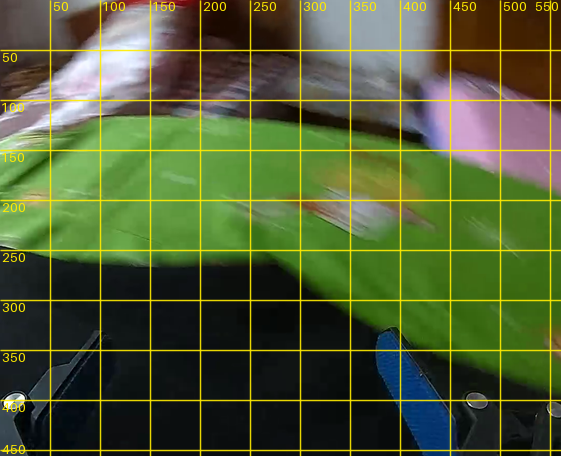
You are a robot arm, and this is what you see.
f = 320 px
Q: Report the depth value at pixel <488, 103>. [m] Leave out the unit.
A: 0.782
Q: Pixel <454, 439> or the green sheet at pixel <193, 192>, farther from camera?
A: green sheet at pixel <193, 192>
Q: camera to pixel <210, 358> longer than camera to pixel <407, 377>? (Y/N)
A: Y
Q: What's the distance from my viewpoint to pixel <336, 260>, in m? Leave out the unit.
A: 0.255
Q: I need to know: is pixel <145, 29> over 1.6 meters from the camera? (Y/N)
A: N
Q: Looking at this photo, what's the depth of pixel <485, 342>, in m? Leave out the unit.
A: 0.192
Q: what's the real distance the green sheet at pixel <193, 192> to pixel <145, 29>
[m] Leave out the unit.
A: 1.095
